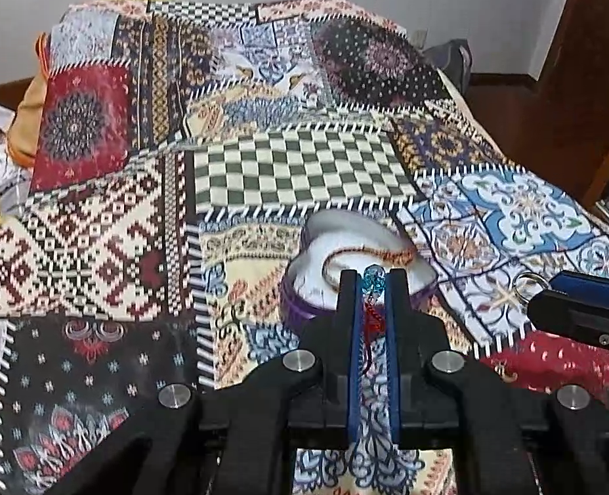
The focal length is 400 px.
distance between the bed located at 113,231 and the spot at pixel 351,67 (m) = 0.576
shallower of the bed located at 113,231 and the purple heart tin located at 303,306 = purple heart tin
real distance the purple heart tin located at 303,306 to the spot at pixel 214,166 (m) = 0.173
lens-to-spot at pixel 351,67 distance (m) = 0.708
the spot at pixel 459,19 depth estimate (m) = 1.577
